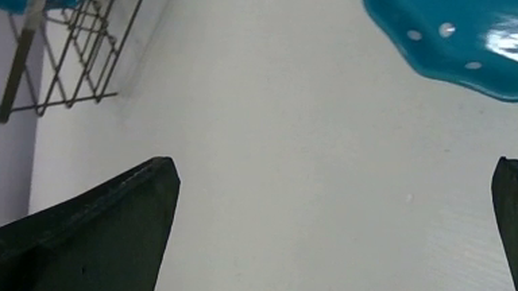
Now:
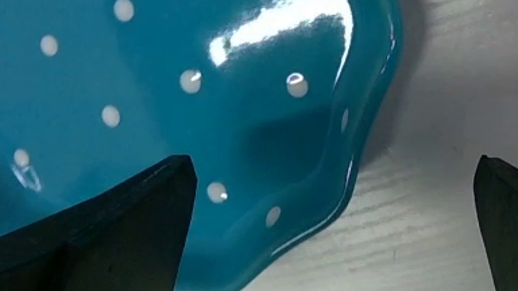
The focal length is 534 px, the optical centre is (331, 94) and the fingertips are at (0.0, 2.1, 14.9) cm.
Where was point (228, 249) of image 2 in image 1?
out of view
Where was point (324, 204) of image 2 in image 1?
out of view
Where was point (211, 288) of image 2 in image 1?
[499, 92]
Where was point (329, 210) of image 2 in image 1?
out of view
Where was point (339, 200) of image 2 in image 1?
out of view
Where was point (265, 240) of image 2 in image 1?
out of view
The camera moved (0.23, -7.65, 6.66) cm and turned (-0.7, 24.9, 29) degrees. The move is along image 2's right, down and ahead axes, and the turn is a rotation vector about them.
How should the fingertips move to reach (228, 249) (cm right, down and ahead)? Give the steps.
Match in image 1: out of view, so can't triangulate
Estimated depth ≈ 17.6 cm
Right of the camera = (x − centre x) × depth ÷ focal length = (228 − 331) × 17.6 ÷ 534 = -3.4 cm
Down from the camera = (y − centre y) × depth ÷ focal length = (249 − 94) × 17.6 ÷ 534 = 5.1 cm
Offset = (right, down, depth) − fingertips = (-3.4, 5.1, 17.6) − (0.0, 2.1, 14.9) = (-3.4, 3.0, 2.7) cm
Is that point where the fingertips would close? no
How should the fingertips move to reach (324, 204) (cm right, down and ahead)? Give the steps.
Match in image 1: out of view, so can't triangulate
Estimated depth ≈ 15.9 cm
Right of the camera = (x − centre x) × depth ÷ focal length = (324 − 331) × 15.9 ÷ 534 = -0.2 cm
Down from the camera = (y − centre y) × depth ÷ focal length = (204 − 94) × 15.9 ÷ 534 = 3.3 cm
Offset = (right, down, depth) − fingertips = (-0.2, 3.3, 15.9) − (0.0, 2.1, 14.9) = (-0.2, 1.2, 1.0) cm
Is that point where the fingertips would close? maybe
